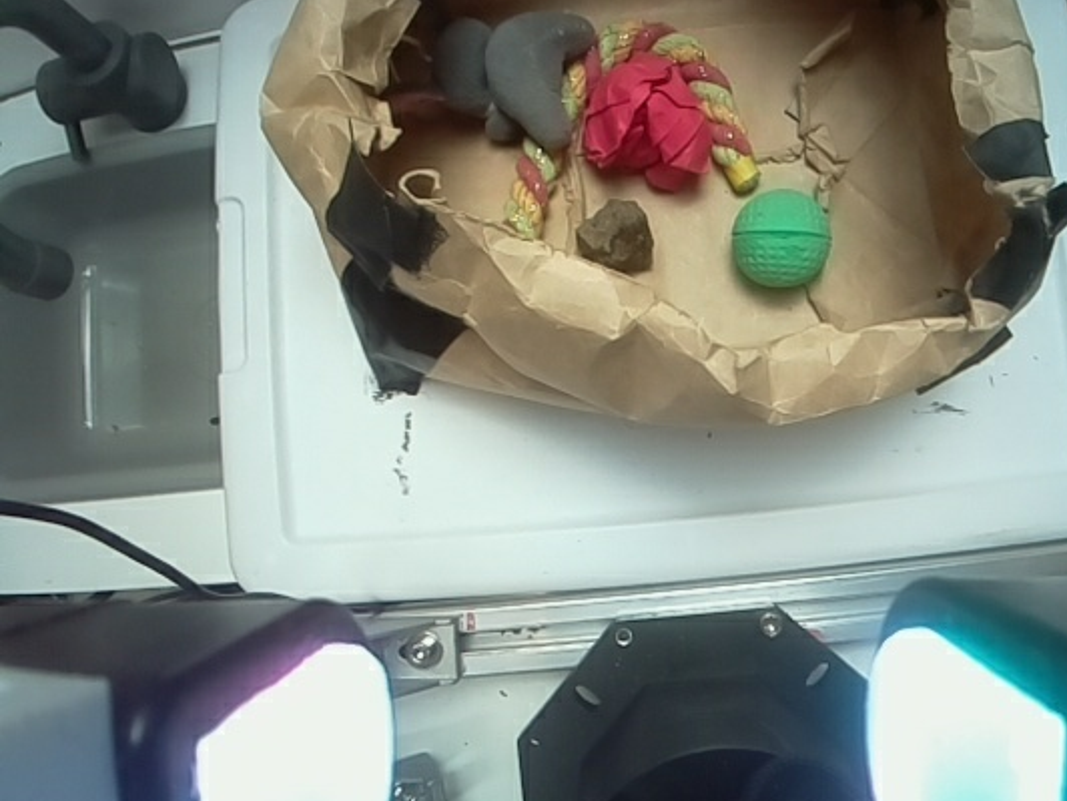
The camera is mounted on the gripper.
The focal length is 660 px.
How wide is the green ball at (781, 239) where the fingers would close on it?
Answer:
approximately 3.9 centimeters
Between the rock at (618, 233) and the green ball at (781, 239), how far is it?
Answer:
approximately 6.4 centimeters
